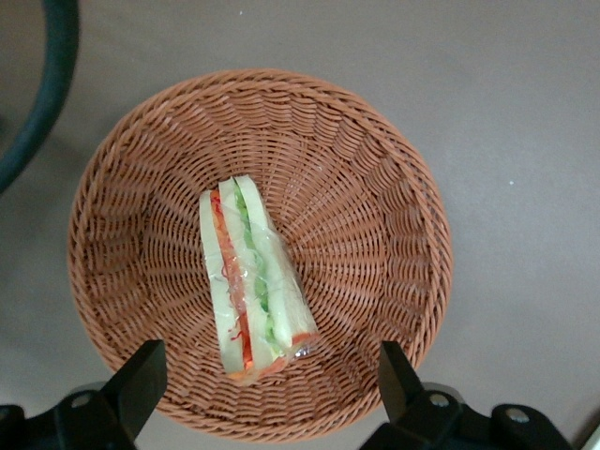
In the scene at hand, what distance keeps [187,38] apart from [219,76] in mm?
82

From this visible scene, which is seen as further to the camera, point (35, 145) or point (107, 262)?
point (35, 145)

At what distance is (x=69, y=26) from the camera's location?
30.2cm

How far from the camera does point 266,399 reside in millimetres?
315

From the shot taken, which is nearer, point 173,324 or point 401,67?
point 401,67

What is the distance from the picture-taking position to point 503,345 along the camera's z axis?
0.34 meters

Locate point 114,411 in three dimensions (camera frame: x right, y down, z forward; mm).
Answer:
(-57, 55, 110)

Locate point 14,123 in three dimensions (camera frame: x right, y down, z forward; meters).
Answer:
(-0.253, -0.094, 0.318)

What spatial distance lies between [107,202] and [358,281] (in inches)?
8.39

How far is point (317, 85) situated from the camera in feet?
0.81

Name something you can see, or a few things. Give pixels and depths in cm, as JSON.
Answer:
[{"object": "round reddish-brown wicker basket", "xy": [375, 187], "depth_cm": 29.4}, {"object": "sandwich", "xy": [248, 281], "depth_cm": 24.0}]

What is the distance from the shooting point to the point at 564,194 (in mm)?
310

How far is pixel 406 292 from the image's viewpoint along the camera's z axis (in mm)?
292

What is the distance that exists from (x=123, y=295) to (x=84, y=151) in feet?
0.43

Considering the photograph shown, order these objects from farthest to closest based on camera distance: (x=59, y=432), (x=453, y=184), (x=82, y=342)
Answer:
1. (x=82, y=342)
2. (x=453, y=184)
3. (x=59, y=432)

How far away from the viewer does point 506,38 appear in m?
0.29

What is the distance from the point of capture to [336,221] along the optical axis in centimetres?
30.3

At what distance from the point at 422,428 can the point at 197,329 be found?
27.0 cm
